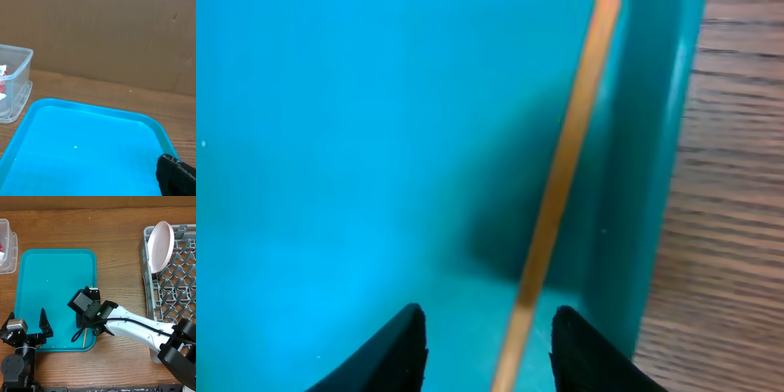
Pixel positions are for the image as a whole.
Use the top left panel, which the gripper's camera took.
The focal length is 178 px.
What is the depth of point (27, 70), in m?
0.41
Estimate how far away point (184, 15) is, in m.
0.50
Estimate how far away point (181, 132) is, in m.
0.42
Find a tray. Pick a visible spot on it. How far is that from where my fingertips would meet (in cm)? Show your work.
Where the fingertips would meet: at (71, 161), depth ≈ 9.5 cm
Tray: at (84, 147), depth ≈ 33.0 cm
Forward = object depth - fingertip depth = 33.0 - 9.5 = 23.5 cm
Right of the fingertips ≈ 2.0 cm
Down from the fingertips ≈ 5.7 cm
Distance = sqrt(forward^2 + right^2 + down^2) = sqrt(23.5^2 + 2.0^2 + 5.7^2) = 24.3 cm
